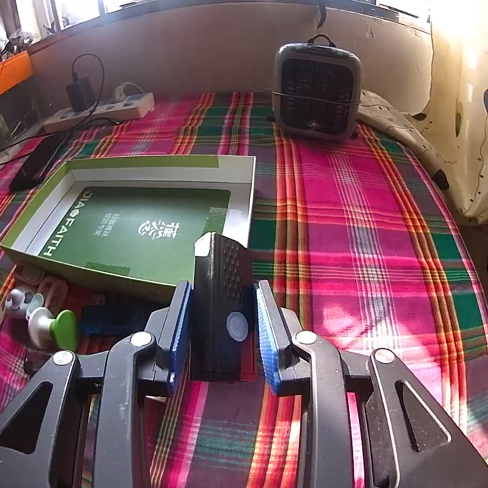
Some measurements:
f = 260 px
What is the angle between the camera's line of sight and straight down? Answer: 38°
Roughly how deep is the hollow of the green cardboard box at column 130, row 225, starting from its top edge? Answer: 0.032 metres
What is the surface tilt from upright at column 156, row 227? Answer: 90°
